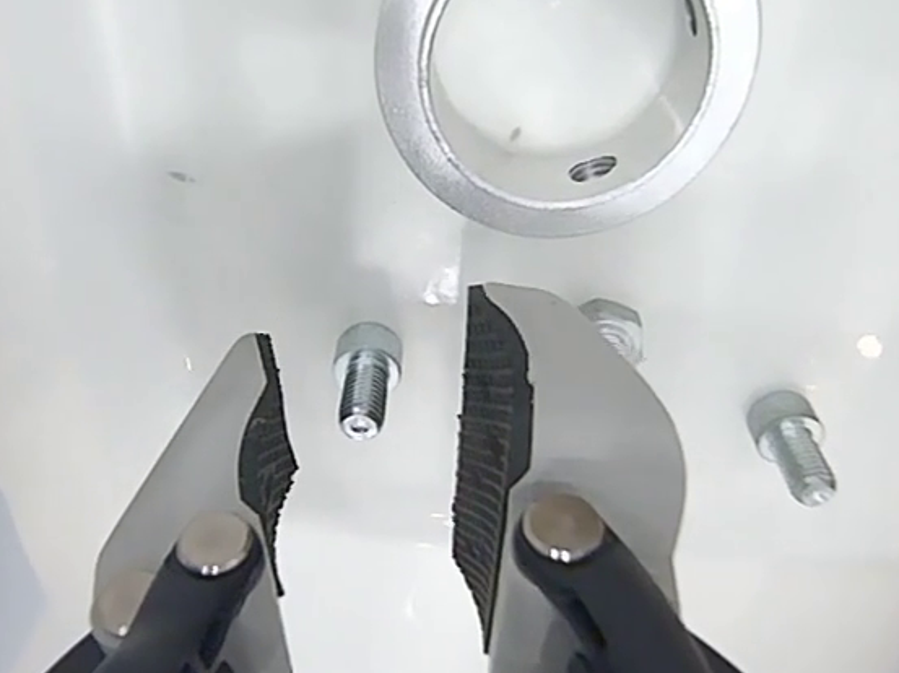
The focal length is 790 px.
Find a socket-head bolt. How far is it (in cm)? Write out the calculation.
Pixel: (358, 379)
Opposite edges: (367, 322), (367, 439)
Span in pixels = 439 - 322 = 117 px
True span ≈ 2.2 cm
Depth = focal length × true span / span in pixels = 790 × 2.2 / 117 = 14.9 cm
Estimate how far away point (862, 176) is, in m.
0.121
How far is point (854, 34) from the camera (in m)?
0.109
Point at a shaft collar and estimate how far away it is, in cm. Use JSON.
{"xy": [564, 36], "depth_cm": 11.2}
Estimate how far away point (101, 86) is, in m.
0.120
